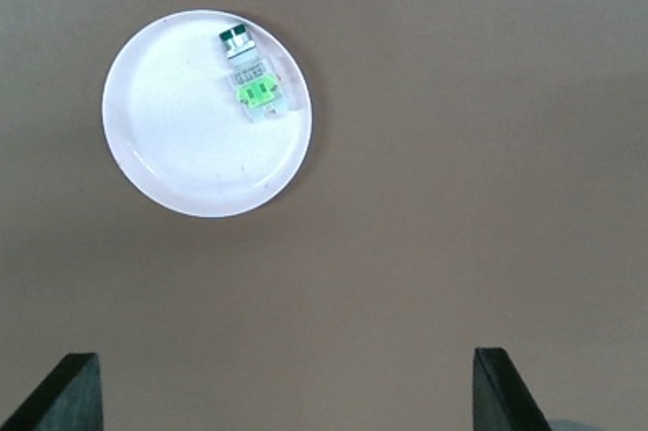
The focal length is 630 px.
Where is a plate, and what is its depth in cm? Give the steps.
Location: (183, 137)
Endpoints: (103, 113), (310, 113)
Size in pixels = 310 − 103 = 207 px
Physical size ≈ 18.5 cm
Distance = focal length × physical size ÷ size in pixels = 630 × 18.5 ÷ 207 = 56.3 cm
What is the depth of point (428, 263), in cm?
59.1
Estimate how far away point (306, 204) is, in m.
0.585
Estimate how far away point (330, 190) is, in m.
0.581
